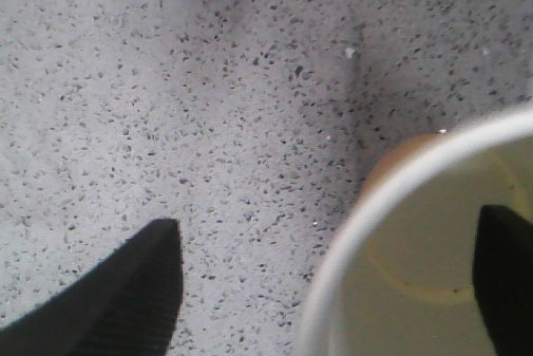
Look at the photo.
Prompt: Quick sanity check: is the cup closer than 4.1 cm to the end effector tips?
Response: No.

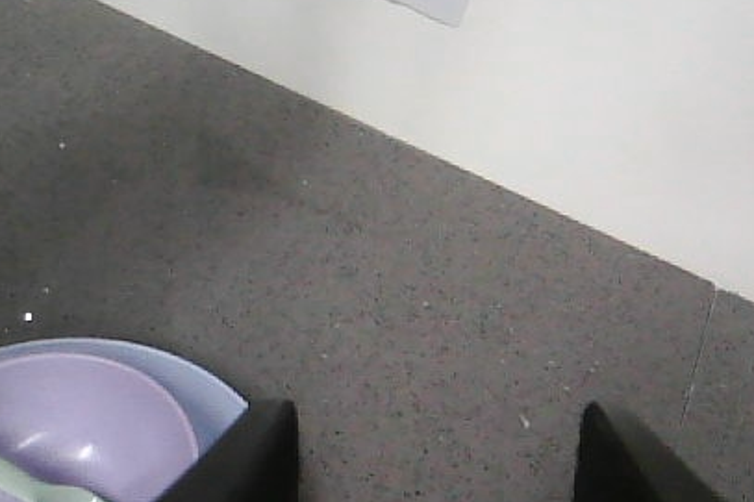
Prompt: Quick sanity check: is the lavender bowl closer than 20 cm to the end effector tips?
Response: No.

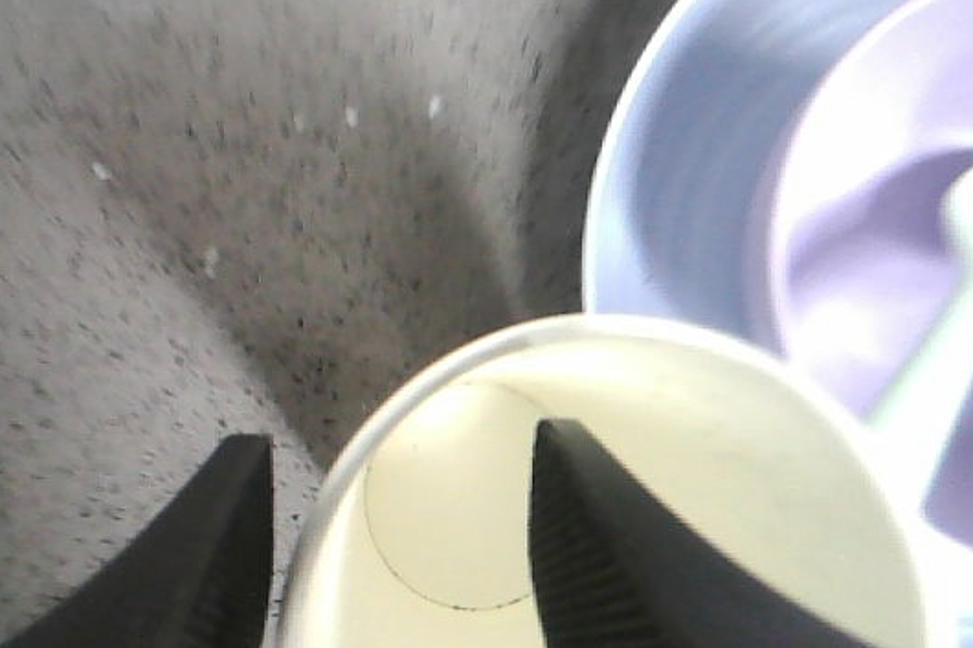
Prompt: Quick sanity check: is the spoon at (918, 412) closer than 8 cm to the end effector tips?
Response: No.

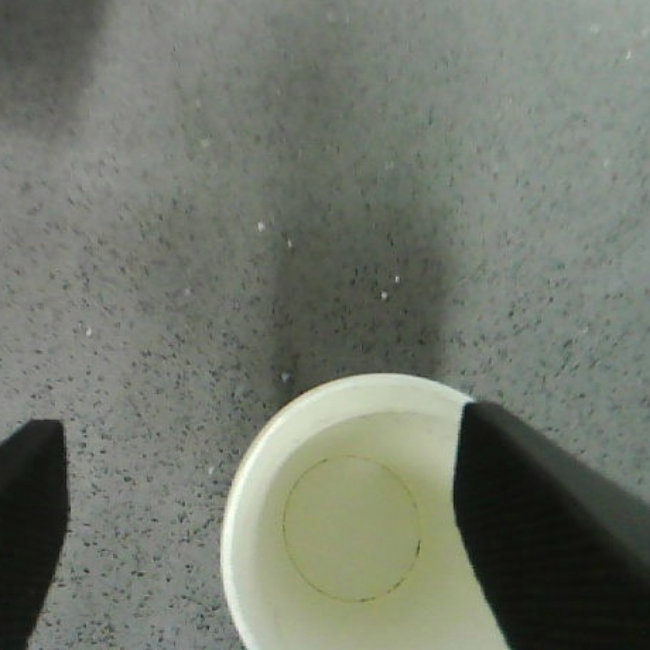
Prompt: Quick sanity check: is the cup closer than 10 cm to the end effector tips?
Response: No.

